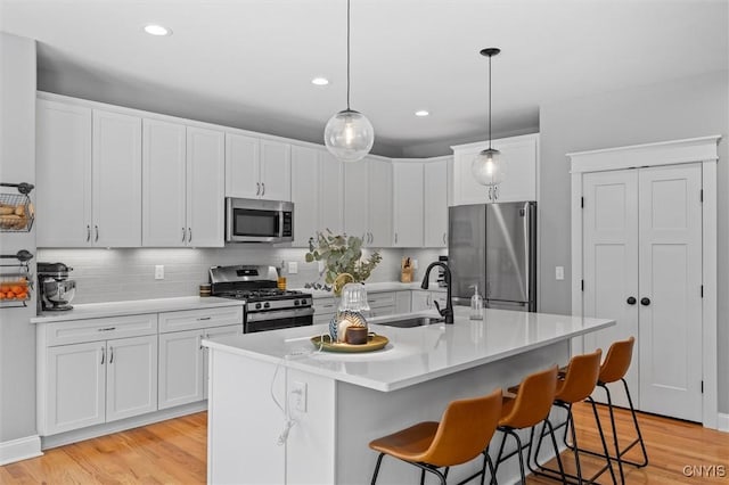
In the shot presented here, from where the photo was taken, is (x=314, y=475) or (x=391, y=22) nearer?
(x=314, y=475)

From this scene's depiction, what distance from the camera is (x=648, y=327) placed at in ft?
14.6

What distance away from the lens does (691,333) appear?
13.9ft

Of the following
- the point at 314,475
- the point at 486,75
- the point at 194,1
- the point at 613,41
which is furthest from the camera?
the point at 486,75

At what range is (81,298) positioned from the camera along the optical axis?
4332mm

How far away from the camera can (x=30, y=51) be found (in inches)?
139

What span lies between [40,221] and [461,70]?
126 inches

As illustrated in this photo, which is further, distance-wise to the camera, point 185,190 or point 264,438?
point 185,190

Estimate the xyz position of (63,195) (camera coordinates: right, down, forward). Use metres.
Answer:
(-2.14, -0.34, 3.92)

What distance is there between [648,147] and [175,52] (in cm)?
364

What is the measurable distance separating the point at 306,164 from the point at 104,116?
2.04 m

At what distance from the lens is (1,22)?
128 inches

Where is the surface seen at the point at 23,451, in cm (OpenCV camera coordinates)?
(-216, 132, 349)

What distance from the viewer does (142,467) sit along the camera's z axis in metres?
3.36

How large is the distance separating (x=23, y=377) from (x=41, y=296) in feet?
1.88

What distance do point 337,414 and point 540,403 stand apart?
0.96 metres

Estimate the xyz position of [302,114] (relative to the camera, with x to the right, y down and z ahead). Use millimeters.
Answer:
(-607, -1254, 5387)

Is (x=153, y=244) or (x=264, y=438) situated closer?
(x=264, y=438)

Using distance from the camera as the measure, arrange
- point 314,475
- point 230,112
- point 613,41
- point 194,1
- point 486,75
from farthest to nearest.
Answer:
point 230,112 > point 486,75 > point 613,41 > point 194,1 > point 314,475

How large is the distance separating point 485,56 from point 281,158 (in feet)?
7.72

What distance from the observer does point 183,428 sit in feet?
13.4

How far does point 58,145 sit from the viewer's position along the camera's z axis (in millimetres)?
3879

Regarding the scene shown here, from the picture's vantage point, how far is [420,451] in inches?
83.4
